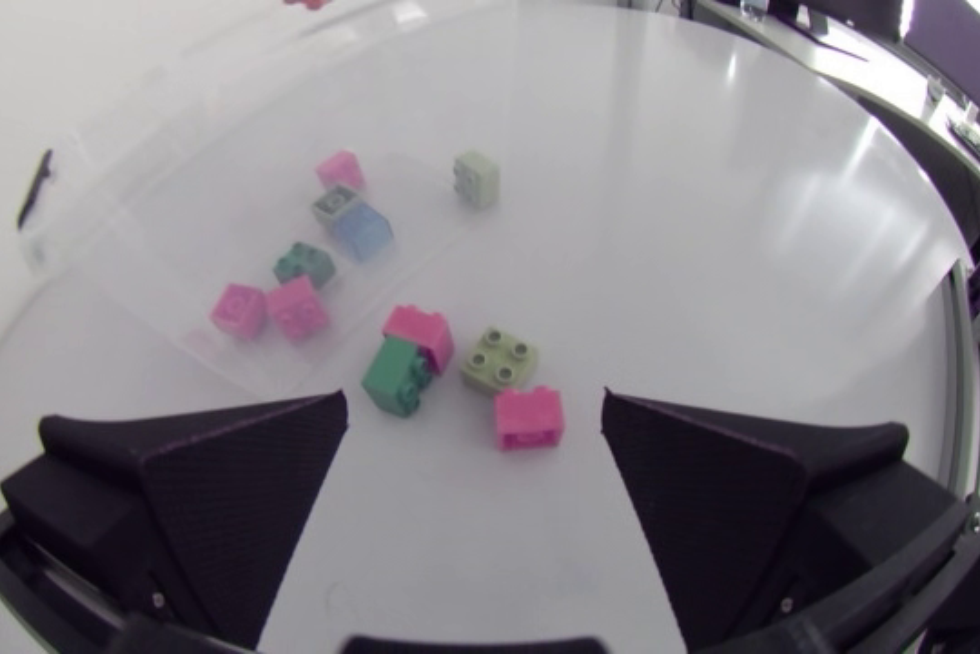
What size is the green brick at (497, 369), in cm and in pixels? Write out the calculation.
Physical size ~ 3.4 cm
Endpoints: (485, 394), (513, 337)
Size in the image = sqrt((513 - 485)**2 + (394 - 337)**2) = 64 px
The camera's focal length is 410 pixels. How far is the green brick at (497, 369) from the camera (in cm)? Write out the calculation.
Distance from the camera = focal length * physical size / size in the image = 410 * 3.4 / 64 = 21.8 cm
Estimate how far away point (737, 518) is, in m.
0.05
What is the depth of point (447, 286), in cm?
27.1
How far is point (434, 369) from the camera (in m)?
0.23
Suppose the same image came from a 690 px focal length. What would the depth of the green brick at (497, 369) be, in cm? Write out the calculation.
Distance from the camera = focal length * physical size / size in the image = 690 * 3.4 / 64 = 36.7 cm
